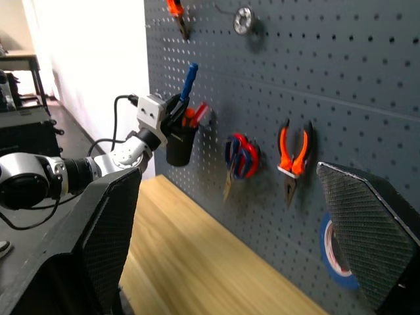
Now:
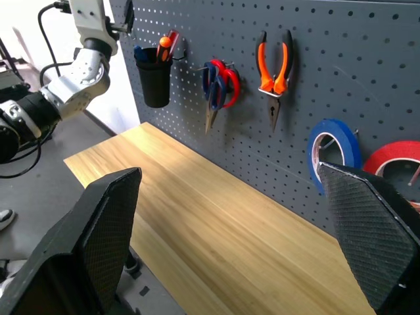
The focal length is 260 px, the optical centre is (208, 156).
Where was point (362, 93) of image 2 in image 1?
hidden
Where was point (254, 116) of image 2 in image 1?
[269, 188]
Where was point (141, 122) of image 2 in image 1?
[157, 174]
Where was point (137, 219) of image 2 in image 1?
[141, 276]
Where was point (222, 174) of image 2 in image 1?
[231, 239]
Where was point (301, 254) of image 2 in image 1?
out of view
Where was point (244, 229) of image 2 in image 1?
[249, 303]
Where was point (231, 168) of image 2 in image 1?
[240, 234]
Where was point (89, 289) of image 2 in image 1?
on the gripper
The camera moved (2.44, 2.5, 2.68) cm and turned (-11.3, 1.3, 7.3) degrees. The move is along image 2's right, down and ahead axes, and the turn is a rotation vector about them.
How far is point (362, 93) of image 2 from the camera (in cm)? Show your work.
Same point in image 1: hidden, so can't triangulate
Depth by eye ≈ 34.5 cm
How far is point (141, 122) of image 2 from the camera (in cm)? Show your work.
Same point in image 1: (157, 174)
Lens distortion: small
With the camera's turn undone = (157, 174) rotated by (11.3, -1.3, -7.3) degrees = (150, 129)
Disparity in x = 150 - 141 = 9 px, too small to triangulate
Depth by eye ≈ 95.7 cm
